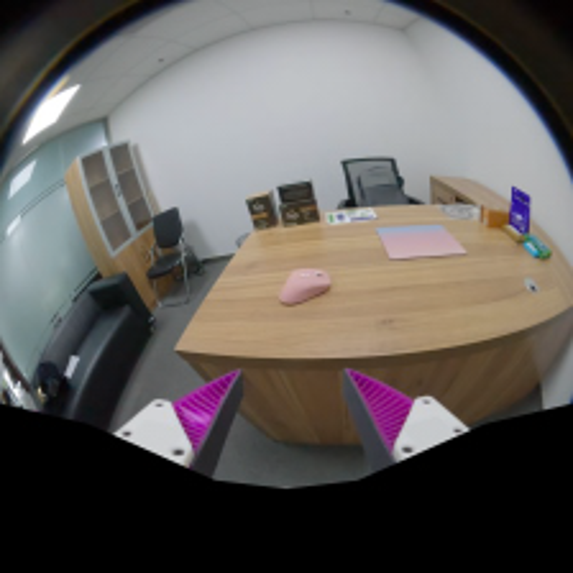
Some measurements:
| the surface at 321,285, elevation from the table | 2 cm |
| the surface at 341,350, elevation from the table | 0 cm |
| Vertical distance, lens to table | 32 cm |
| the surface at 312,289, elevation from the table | 2 cm |
